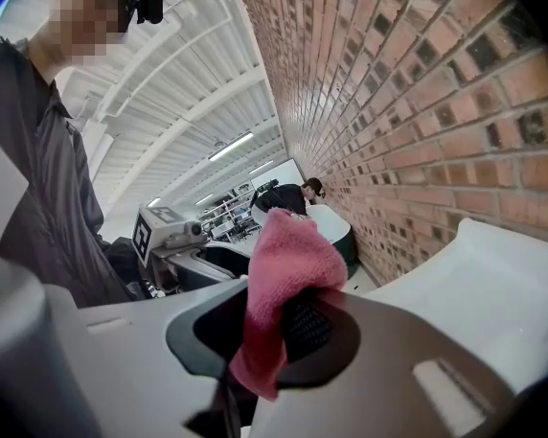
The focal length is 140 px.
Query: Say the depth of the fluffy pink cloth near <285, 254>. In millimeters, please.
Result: about 83 millimeters
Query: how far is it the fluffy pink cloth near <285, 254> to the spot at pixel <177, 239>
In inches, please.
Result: about 6.3 inches
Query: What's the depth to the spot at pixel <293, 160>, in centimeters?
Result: about 325.2 centimeters
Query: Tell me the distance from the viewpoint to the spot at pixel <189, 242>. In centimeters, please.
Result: about 18.8 centimeters
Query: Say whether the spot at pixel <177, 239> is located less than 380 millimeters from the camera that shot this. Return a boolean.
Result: true
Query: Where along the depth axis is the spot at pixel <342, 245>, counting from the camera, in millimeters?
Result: about 1233 millimeters
